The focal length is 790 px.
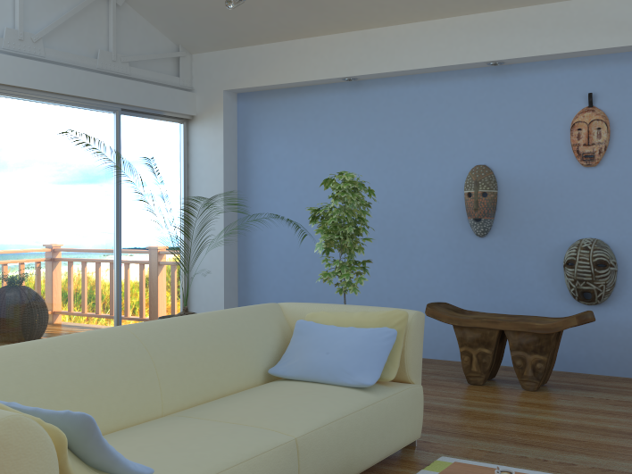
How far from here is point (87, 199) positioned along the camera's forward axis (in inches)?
237

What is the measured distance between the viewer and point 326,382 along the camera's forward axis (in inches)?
137

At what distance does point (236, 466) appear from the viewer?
8.14 ft

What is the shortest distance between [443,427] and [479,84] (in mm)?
2785

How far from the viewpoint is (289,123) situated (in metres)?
6.74

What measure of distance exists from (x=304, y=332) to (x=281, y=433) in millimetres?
997

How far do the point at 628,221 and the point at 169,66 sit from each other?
13.0 feet

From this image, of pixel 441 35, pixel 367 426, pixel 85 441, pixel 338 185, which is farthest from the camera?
pixel 441 35

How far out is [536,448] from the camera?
376 centimetres

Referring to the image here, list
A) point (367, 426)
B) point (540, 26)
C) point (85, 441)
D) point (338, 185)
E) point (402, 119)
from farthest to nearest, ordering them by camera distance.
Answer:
point (402, 119), point (540, 26), point (338, 185), point (367, 426), point (85, 441)

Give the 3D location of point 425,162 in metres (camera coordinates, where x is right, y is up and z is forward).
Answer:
(0.84, 0.58, 6.10)

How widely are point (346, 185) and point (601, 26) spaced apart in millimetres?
2020

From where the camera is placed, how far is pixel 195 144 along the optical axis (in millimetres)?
7019

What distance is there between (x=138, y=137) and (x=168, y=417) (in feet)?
13.0

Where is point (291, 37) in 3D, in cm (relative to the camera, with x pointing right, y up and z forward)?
(-20, 163, 643)

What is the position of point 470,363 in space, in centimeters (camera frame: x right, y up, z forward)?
(100, -82, 516)

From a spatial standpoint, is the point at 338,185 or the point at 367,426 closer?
the point at 367,426

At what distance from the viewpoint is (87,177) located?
6.03 m

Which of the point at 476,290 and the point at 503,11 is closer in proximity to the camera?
the point at 503,11

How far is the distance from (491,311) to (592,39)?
204 centimetres

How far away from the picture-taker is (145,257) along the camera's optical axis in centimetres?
666

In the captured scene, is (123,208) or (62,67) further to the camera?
(123,208)

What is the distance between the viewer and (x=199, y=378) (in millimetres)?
3303
